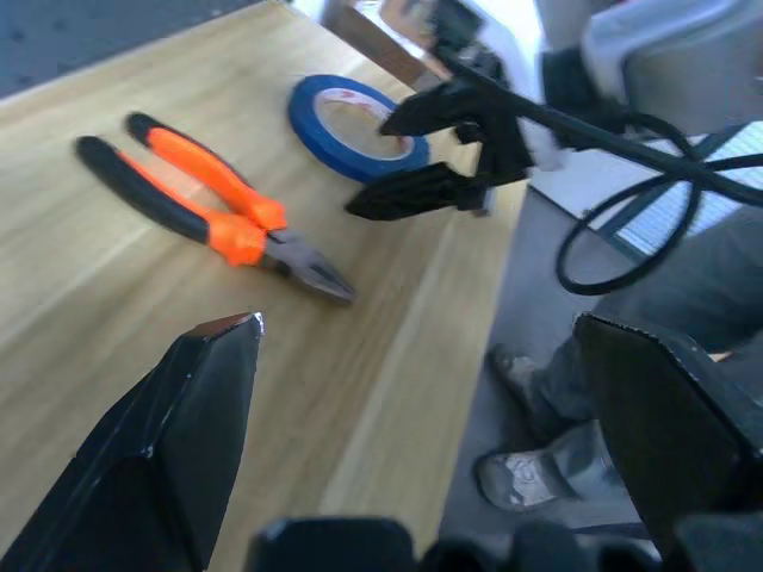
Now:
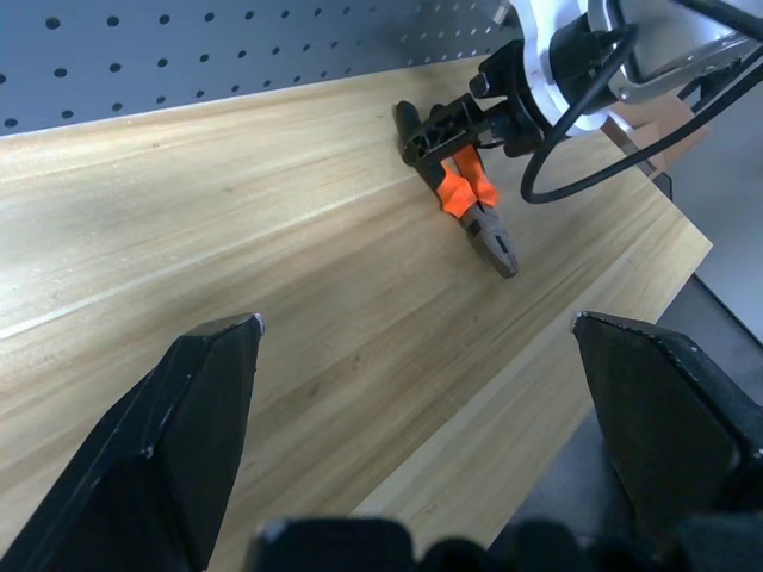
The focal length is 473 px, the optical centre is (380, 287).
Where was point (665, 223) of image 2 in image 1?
hidden
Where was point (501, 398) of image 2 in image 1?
[361, 464]
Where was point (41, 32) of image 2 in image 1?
out of view
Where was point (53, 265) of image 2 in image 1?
out of view
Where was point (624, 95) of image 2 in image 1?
moved
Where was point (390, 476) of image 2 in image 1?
out of view
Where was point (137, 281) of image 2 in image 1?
out of view
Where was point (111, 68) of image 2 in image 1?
out of view
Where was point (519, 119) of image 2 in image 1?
moved
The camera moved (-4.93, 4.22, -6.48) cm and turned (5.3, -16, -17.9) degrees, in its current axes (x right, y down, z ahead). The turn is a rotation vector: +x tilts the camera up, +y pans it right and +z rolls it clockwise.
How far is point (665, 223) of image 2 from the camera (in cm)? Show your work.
Same point in image 1: hidden, so can't triangulate
Depth by eye ≈ 47.6 cm
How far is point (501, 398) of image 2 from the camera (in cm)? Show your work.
Same point in image 1: (361, 464)
Lens distortion: small
With the camera's turn undone = (361, 464) rotated by (-5.3, 16, 17.9) degrees = (431, 523)
Disparity in y = 523 − 398 = 125 px
Pixels from centre = 523 − 287 = 236 px
Depth = (focal length × move down − pixels from centre × move ahead) / disparity = (473 × 4.22 − 236 × (-6.48)) / 125 = (1996.06 − (-1529.28)) / 125 = 3525.34 / 125 = 28.2 cm
